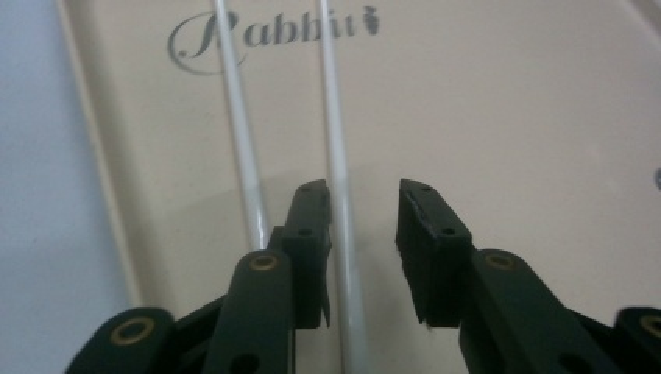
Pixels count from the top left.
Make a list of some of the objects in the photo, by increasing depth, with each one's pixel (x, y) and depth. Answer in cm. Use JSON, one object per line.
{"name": "white plastic stick", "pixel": [354, 345], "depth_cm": 10.8}
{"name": "white plastic stick", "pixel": [253, 200], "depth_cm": 11.6}
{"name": "cream tray", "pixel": [538, 122], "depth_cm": 17.8}

